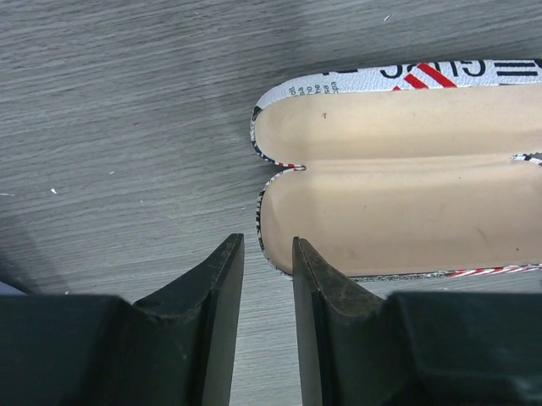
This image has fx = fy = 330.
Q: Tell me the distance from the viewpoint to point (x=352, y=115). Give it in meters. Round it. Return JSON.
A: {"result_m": 0.15}
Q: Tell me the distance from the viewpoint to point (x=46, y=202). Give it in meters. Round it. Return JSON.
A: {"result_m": 0.19}
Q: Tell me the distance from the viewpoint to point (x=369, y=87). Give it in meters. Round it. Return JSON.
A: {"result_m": 0.13}
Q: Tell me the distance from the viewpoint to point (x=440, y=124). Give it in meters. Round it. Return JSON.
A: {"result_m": 0.16}
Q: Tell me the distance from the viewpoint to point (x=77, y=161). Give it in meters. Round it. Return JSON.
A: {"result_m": 0.18}
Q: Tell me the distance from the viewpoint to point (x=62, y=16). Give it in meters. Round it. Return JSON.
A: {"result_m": 0.15}
